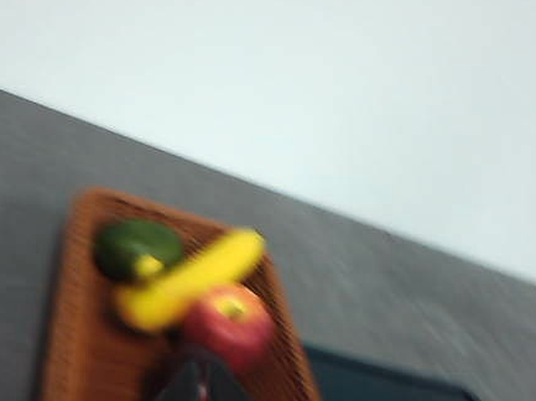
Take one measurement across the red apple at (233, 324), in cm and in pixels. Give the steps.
Physical size ~ 6.3 cm
Edge pixels: (197, 301), (267, 347)
Size in pixels = sqrt((267 - 197)**2 + (347 - 301)**2) = 84 px
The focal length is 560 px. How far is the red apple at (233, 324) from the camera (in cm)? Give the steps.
Depth = focal length * physical size / size in pixels = 560 * 6.3 / 84 = 42.0 cm
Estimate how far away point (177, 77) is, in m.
0.734
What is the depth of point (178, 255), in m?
0.492
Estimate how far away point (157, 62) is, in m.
0.719
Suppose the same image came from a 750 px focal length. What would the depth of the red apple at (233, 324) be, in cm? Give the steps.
Depth = focal length * physical size / size in pixels = 750 * 6.3 / 84 = 56.2 cm
